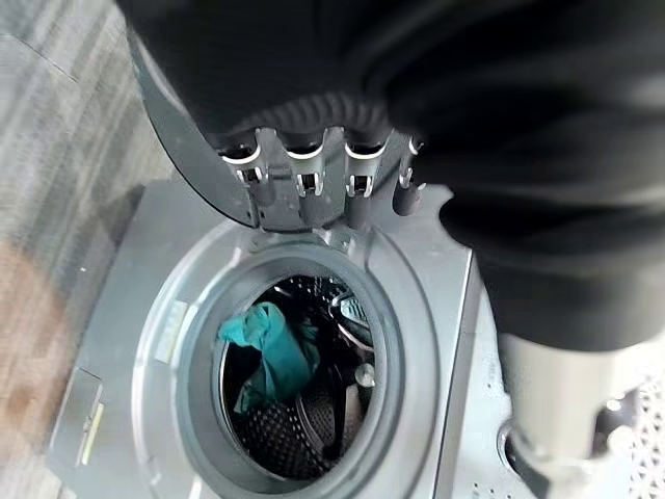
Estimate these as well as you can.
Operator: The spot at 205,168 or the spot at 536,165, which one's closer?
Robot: The spot at 536,165
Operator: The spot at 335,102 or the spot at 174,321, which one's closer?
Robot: The spot at 335,102
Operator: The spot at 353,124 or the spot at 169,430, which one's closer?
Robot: The spot at 353,124
